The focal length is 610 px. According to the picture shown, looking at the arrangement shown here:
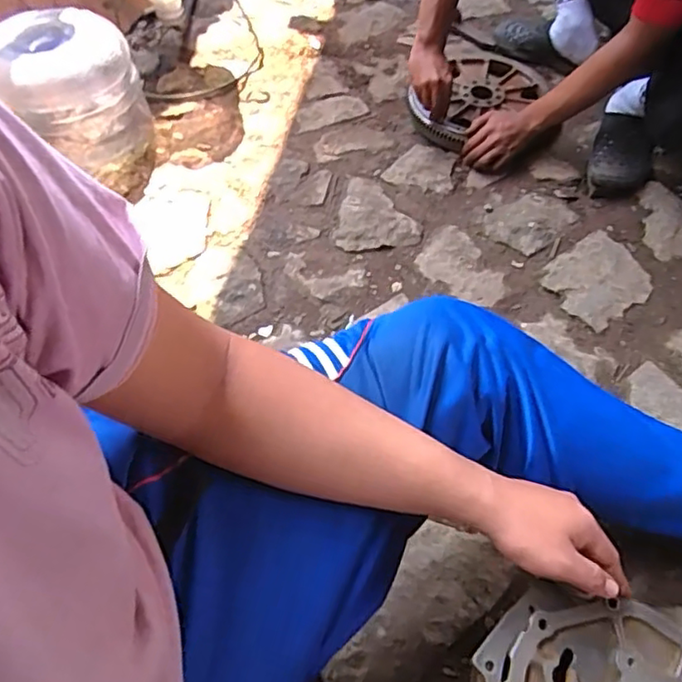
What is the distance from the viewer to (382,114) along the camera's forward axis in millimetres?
1317

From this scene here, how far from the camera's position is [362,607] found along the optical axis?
0.559 meters

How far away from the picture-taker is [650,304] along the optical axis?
994 millimetres

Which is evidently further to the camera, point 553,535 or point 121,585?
point 553,535

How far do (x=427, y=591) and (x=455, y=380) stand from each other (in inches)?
13.80

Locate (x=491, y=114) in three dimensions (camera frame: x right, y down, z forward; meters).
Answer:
(0.307, -0.463, 1.174)

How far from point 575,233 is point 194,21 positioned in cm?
112.6

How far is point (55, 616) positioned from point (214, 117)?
1.217 m

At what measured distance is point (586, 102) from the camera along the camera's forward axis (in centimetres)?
107.0

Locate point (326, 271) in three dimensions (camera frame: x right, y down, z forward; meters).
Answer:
(-0.023, -0.128, 1.101)

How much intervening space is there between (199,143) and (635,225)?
35.66 inches

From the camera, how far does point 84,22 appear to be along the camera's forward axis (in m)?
1.145

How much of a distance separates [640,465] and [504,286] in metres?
0.473

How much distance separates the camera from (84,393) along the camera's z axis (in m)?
0.382

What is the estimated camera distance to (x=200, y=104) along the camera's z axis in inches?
53.62

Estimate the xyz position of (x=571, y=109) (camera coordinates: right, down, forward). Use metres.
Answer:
(0.436, -0.439, 1.075)

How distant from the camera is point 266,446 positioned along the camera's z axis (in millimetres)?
476

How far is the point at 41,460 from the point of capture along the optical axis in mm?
320

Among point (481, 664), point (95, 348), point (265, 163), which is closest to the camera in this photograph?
point (95, 348)

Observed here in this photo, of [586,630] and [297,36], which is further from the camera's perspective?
[297,36]

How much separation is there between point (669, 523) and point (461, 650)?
293 millimetres

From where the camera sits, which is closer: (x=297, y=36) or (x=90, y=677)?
(x=90, y=677)

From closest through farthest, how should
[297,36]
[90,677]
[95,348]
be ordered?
1. [90,677]
2. [95,348]
3. [297,36]
